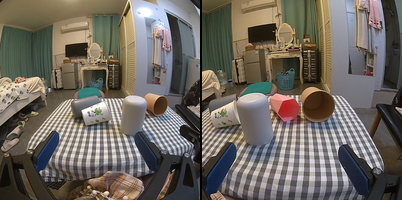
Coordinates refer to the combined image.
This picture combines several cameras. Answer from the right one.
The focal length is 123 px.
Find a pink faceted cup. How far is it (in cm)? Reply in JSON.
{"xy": [285, 107], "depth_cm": 32.2}
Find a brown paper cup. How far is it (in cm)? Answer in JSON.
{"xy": [318, 104], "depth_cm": 37.6}
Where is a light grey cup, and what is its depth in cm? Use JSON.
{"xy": [255, 119], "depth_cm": 22.9}
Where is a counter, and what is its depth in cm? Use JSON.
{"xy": [304, 161], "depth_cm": 20.6}
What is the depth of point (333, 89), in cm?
136.9
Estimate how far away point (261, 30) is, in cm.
245.0
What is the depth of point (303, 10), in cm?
212.4
